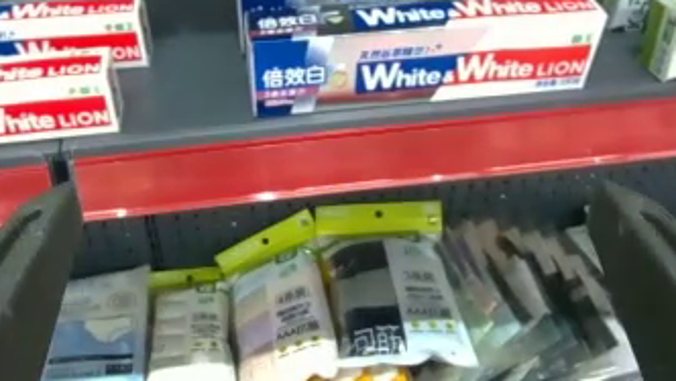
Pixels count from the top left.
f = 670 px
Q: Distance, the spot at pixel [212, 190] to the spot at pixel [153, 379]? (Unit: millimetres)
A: approx 377 millimetres
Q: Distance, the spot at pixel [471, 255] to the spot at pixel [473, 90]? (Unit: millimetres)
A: approx 417 millimetres
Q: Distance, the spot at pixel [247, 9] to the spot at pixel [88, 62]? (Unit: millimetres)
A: approx 125 millimetres
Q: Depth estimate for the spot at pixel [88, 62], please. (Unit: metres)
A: Looks like 0.415 metres.
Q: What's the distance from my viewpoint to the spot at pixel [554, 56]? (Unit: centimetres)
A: 45.9 centimetres from the camera.
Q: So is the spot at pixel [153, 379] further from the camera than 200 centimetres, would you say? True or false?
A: false
